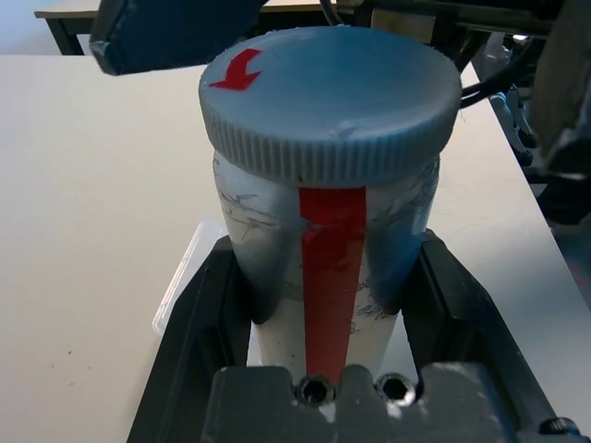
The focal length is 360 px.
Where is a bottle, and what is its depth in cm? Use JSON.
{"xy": [324, 240], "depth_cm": 7.3}
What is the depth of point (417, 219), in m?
0.08
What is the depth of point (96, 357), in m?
0.22
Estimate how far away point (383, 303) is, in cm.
9.4
